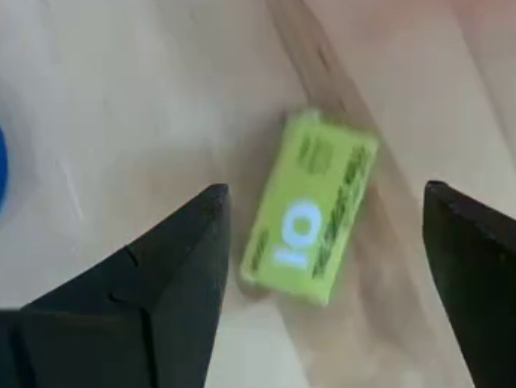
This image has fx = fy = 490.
From the camera, how far is the stapler @ <310, 209>?
139 millimetres
If I wanted my jaws lined up with the stapler @ <310, 209>, how far would I slide sideways?
left: 5 millimetres
